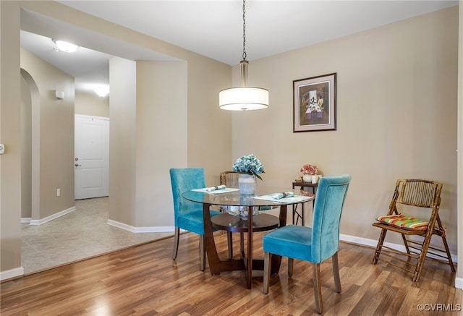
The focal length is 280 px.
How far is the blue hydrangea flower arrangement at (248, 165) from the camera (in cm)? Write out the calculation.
Edges: (233, 162), (264, 172)
True span ≈ 28.8 cm
Span in the image = √((264 - 233)² + (172 - 162)²) = 33 px
Distance = focal length · true span / span in the image = 280 · 28.8 / 33 = 244.4 cm
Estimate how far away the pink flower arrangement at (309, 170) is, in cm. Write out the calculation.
Edges: (300, 169), (318, 170)
True span ≈ 23.6 cm
Span in the image = √((318 - 300)² + (170 - 169)²) = 18 px
Distance = focal length · true span / span in the image = 280 · 23.6 / 18 = 367.1 cm
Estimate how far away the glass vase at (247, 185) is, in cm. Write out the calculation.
Edges: (247, 174), (247, 195)
True span ≈ 19.5 cm
Span in the image = 195 - 174 = 21 px
Distance = focal length · true span / span in the image = 280 · 19.5 / 21 = 260.0 cm
